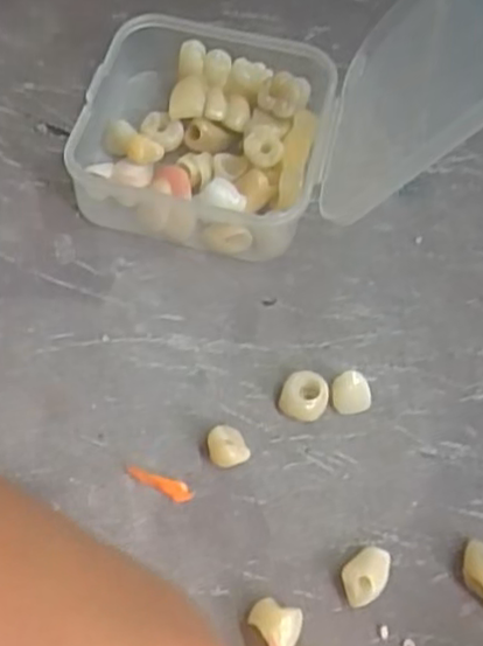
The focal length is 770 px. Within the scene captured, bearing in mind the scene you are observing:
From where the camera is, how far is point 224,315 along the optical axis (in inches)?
6.67

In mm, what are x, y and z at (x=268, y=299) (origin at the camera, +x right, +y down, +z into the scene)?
(6, -5, 173)

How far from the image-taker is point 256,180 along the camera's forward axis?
177 millimetres

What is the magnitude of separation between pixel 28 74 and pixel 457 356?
0.129 metres

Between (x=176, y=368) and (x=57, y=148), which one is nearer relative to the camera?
(x=176, y=368)

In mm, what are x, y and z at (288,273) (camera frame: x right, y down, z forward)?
(11, -11, 176)

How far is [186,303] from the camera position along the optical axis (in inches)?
6.71

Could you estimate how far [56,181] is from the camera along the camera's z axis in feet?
0.603

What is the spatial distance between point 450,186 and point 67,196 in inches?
3.69

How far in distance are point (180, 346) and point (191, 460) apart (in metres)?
0.026

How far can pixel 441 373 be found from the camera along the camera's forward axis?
0.169 metres

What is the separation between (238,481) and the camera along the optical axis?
0.502 ft

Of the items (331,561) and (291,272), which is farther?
(291,272)

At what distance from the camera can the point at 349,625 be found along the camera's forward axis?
143 mm

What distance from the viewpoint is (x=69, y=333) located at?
165 millimetres

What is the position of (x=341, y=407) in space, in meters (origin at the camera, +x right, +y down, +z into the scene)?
(0.020, 0.017, 0.161)

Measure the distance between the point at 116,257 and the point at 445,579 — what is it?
95 millimetres

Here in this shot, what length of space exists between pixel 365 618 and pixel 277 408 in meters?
0.043

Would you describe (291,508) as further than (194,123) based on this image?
No

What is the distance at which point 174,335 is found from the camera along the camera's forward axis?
0.167m
